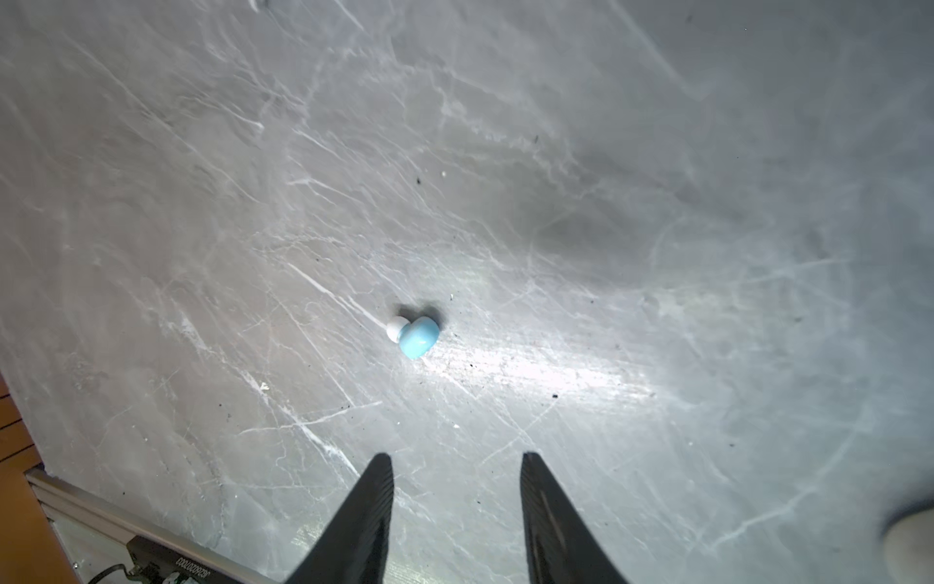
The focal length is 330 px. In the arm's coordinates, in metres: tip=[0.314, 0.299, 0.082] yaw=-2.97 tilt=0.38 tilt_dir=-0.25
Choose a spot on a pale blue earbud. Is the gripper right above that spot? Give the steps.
Pale blue earbud: pixel (416, 335)
Spot straight below the gripper: (502, 350)
Offset right in the picture ≈ -0.038 m
Offset up in the picture ≈ 0.008 m
Picture right, in the arm's axes = (cos(yaw), sin(yaw)) = (cos(-2.97), sin(-2.97)) = (-0.985, -0.171)
Picture up, in the arm's axes = (-sin(yaw), cos(yaw)) = (0.171, -0.985)
Move = offset right × picture right + offset up × picture up = -0.038 × (-0.985, -0.171) + 0.008 × (0.171, -0.985) = (0.039, -0.001) m
New position = tip + move = (0.314, 0.299) + (0.039, -0.001) = (0.353, 0.298) m
Distance to move = √(0.039² + (-0.001)²) = 0.039 m
Lined up (within 0.02 m)? 0.039 ≥ 0.02, so no
